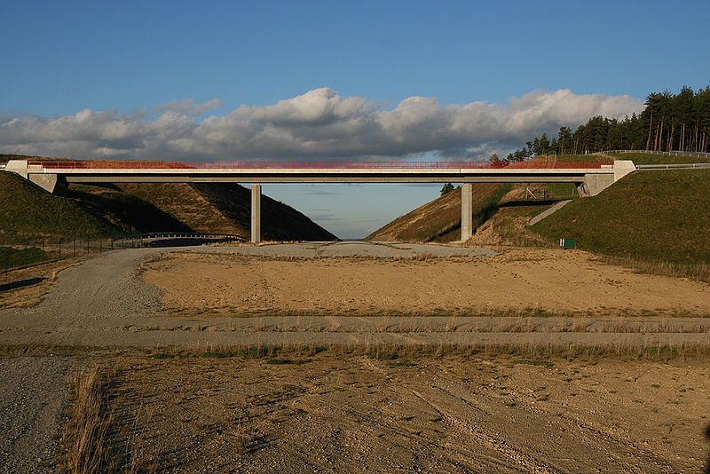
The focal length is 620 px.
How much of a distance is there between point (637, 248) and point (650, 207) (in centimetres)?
1350

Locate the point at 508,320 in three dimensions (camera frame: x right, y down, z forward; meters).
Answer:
(7.39, 4.03, 29.72)

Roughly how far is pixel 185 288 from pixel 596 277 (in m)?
28.2

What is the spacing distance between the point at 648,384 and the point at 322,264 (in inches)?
1360

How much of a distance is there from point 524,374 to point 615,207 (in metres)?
61.9

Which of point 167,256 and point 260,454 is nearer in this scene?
point 260,454

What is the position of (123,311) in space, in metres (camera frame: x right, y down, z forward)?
(-11.44, 3.67, 30.62)

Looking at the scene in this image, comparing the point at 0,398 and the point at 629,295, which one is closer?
the point at 0,398

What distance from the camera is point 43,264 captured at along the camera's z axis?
46.0 meters

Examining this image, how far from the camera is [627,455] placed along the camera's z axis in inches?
478

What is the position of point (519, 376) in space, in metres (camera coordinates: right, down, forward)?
(5.06, 4.30, 19.03)

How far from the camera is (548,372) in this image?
64.8ft

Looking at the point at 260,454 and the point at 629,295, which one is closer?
the point at 260,454

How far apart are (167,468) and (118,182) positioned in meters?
74.7

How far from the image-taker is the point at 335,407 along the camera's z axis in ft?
48.8

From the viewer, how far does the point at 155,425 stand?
1267cm

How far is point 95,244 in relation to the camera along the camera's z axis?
206 ft

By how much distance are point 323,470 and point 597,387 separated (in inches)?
415

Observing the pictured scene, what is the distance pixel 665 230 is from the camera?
66.4 metres

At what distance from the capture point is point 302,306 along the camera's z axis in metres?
33.5

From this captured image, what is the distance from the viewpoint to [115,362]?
19438 millimetres

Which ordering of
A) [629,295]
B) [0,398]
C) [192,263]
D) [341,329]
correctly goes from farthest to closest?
1. [192,263]
2. [629,295]
3. [341,329]
4. [0,398]

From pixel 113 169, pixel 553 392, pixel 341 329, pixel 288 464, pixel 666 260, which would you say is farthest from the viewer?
pixel 113 169
